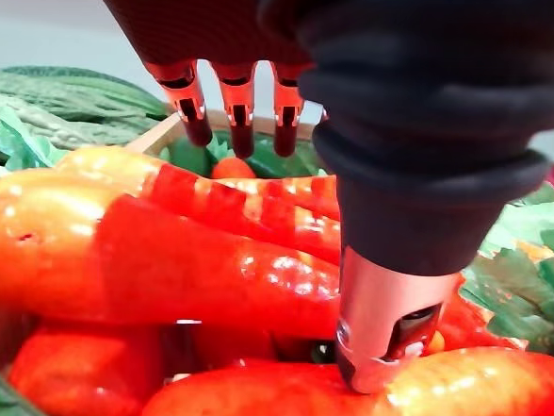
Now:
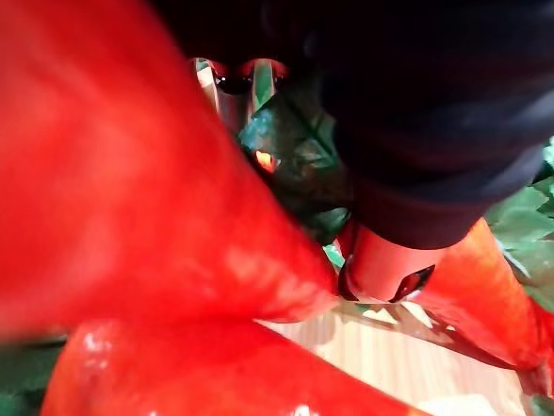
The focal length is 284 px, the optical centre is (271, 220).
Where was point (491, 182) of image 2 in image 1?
moved
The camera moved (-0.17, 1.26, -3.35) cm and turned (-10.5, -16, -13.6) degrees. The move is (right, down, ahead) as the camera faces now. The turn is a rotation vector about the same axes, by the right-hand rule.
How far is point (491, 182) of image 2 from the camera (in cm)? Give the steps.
Same point in image 1: it moved, so can't triangulate
Depth ≈ 6.4 cm
